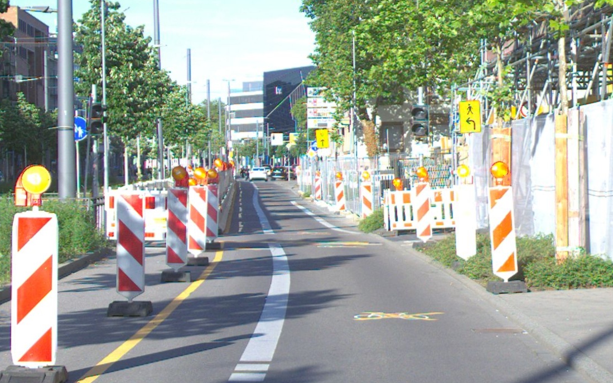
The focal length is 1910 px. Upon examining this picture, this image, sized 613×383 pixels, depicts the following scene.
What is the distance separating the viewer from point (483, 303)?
21396mm

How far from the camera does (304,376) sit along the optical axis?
13764mm

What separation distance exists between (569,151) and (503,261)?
3609 millimetres

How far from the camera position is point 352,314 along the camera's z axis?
19.9 meters

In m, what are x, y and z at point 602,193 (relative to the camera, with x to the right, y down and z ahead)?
(3.92, 0.03, 25.24)

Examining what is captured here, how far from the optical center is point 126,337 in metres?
16.9

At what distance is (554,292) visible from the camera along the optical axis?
21.8 meters

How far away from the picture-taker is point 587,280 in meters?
22.9

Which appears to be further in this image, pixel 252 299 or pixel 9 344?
pixel 252 299

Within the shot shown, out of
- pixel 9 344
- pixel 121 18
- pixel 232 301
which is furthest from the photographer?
pixel 121 18

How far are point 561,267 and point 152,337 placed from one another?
7.80 m

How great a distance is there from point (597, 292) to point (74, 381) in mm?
9737

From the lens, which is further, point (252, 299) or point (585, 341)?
point (252, 299)

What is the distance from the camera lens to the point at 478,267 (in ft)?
90.9

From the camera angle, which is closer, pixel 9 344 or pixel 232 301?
pixel 9 344

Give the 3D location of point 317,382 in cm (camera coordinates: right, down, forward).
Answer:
(8, 134, 1356)

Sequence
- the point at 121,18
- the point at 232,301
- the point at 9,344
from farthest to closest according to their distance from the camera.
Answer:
the point at 121,18, the point at 232,301, the point at 9,344

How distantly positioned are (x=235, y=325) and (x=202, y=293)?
4376 millimetres

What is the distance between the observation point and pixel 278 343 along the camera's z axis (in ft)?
54.1

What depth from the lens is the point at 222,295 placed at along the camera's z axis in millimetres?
22621

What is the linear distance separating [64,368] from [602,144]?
13.4 metres

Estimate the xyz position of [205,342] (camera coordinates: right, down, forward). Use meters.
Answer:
(-0.87, 1.29, 16.50)

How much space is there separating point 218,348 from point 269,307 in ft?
15.6
